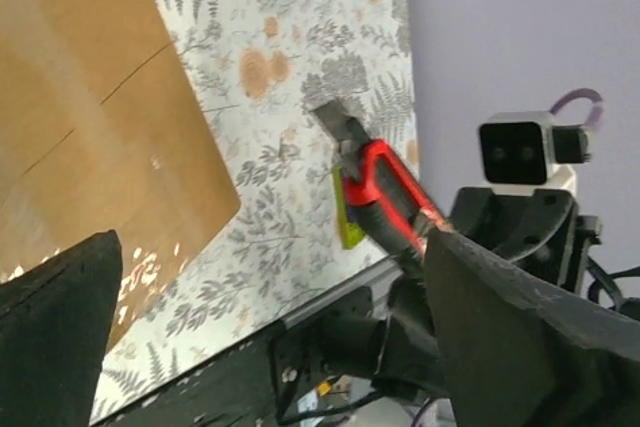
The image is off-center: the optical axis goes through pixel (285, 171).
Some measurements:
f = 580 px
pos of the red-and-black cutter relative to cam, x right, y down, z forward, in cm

[4.4, 1.6, 23.4]

